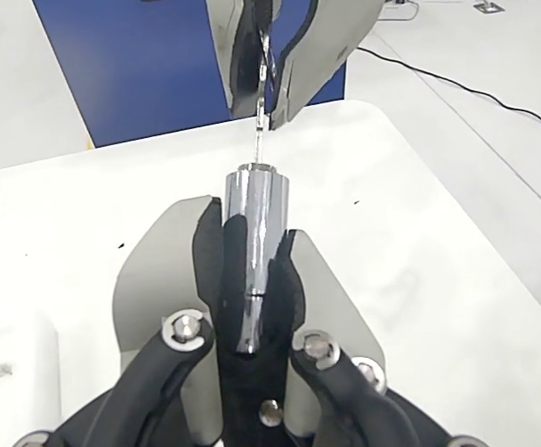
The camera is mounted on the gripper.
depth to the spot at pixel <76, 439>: 73 millimeters
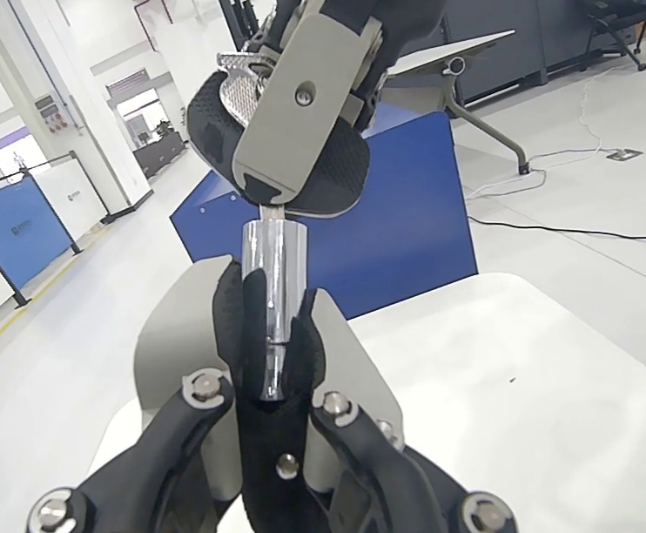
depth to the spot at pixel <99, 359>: 2143 millimeters
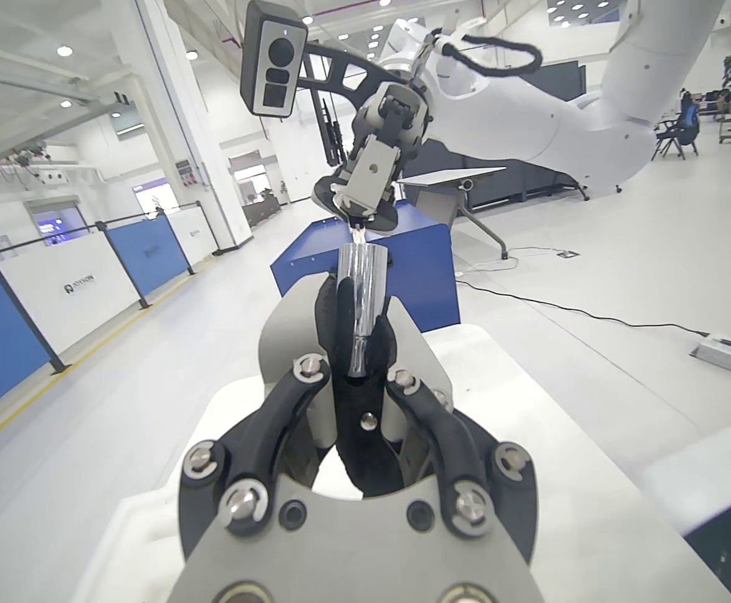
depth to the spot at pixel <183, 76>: 4501 millimeters
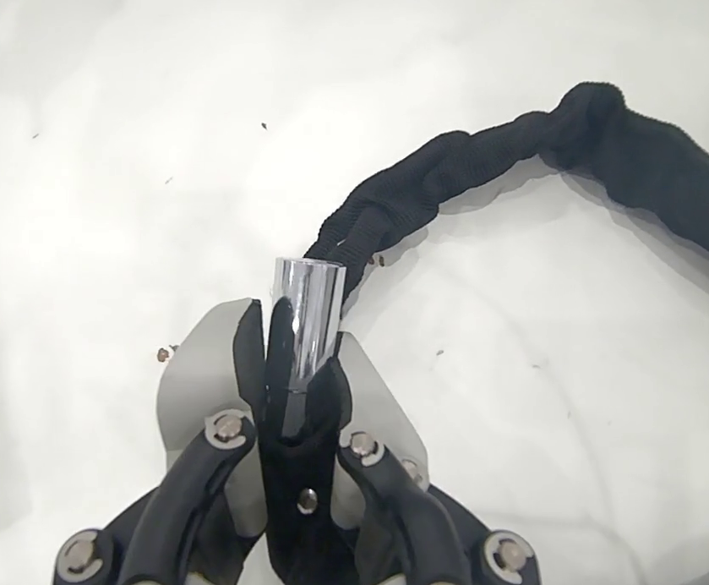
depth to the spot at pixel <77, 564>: 58 millimeters
